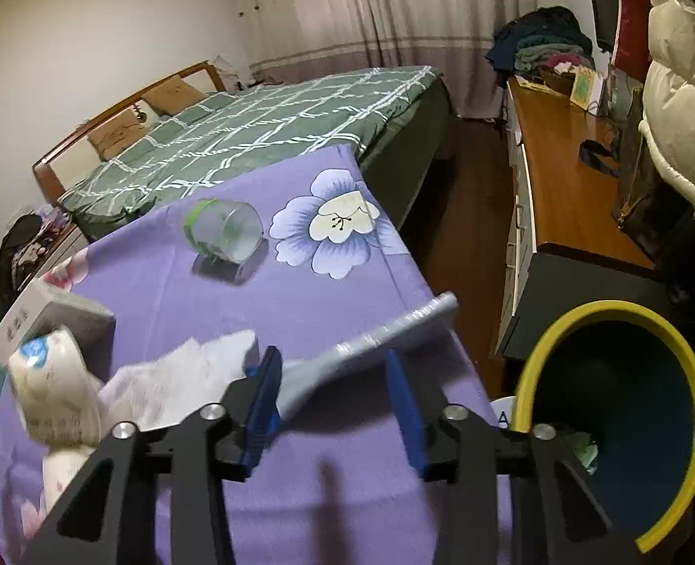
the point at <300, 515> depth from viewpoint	0.119 m
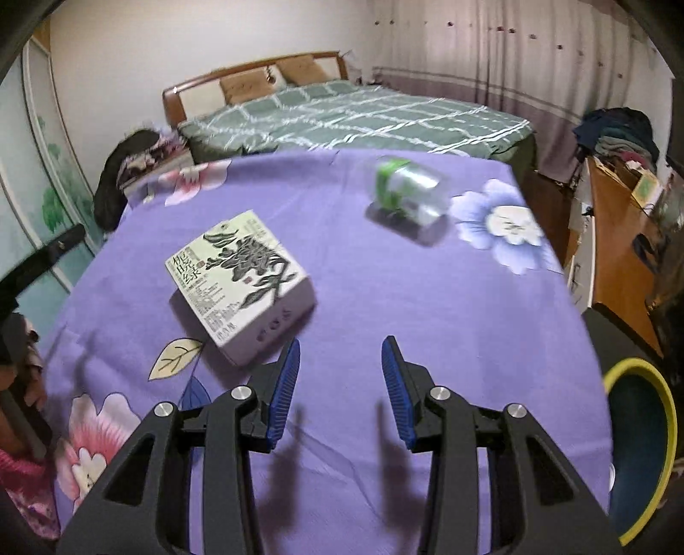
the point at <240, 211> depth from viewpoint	0.291 m
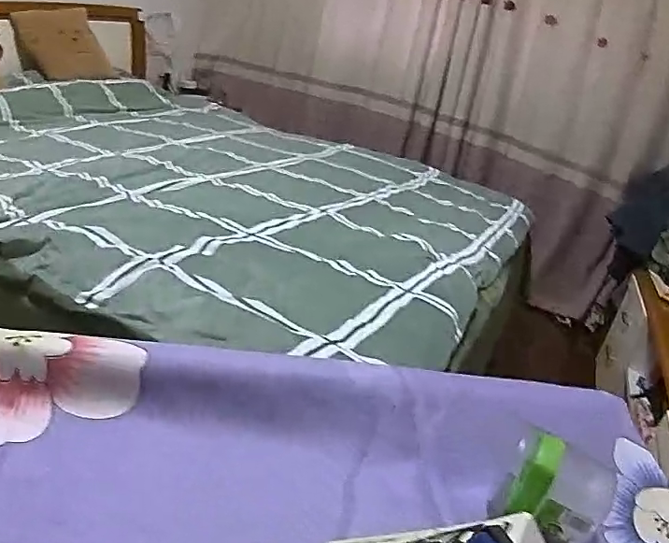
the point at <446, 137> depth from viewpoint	2.958 m
